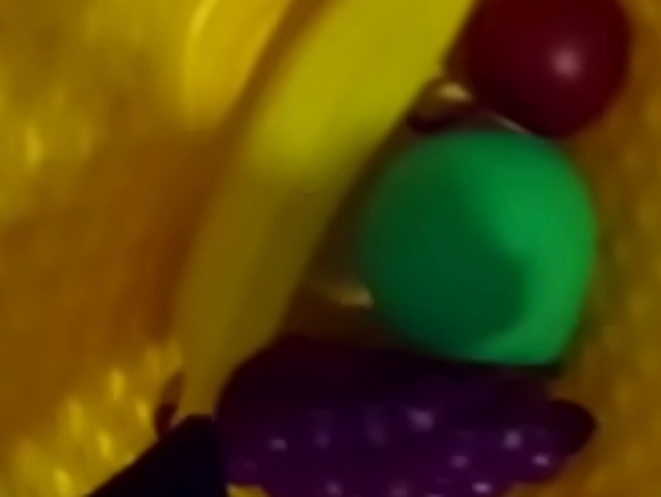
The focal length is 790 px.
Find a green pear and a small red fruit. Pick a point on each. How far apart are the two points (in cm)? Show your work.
Green pear: pixel (478, 249), depth ≈ 20.9 cm
Small red fruit: pixel (550, 49), depth ≈ 21.4 cm
Gap across the image ≈ 5.8 cm
Depth gap = 21.4 − 20.9 = 0.5 cm
Straight-line distance = √(gap across the image² + depth gap²) = √(5.8² + 0.5²) = 5.8 cm
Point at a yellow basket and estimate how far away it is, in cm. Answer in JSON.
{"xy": [62, 212], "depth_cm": 17.8}
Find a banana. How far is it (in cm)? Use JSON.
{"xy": [316, 131], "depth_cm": 21.9}
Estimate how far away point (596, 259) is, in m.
0.233
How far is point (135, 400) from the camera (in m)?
0.216
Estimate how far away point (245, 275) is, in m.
0.222
